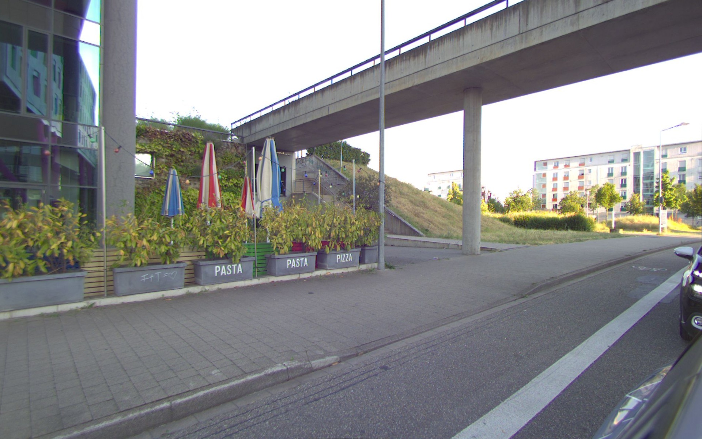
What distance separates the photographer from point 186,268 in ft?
21.8

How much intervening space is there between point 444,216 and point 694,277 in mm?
21959

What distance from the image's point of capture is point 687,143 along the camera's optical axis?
261ft

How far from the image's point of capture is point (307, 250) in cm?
810

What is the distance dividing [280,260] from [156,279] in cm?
226

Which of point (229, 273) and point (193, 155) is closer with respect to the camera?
point (229, 273)

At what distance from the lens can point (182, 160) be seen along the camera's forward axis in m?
19.3

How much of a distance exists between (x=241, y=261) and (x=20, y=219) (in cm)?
315

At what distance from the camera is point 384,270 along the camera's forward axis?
8.62 metres

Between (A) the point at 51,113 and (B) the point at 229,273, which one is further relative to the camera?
(A) the point at 51,113

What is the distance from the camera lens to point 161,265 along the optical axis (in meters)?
5.85

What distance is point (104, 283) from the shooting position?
568 cm

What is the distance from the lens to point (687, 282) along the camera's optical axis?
4311mm

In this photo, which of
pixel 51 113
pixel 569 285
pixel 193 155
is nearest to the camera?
pixel 569 285

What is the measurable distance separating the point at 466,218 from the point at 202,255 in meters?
8.89

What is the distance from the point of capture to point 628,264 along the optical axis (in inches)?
423

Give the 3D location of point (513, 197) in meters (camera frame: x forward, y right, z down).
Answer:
(71.42, 33.00, -3.44)

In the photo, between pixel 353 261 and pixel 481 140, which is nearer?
pixel 353 261

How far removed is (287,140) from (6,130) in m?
12.3

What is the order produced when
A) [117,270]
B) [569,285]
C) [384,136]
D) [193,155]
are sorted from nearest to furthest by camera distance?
1. [117,270]
2. [569,285]
3. [384,136]
4. [193,155]

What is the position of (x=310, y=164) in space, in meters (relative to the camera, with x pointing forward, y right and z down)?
(27.86, -2.71, -3.78)

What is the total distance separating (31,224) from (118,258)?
3.87 feet

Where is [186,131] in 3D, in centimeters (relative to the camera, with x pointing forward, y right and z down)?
(1914, -844, -427)
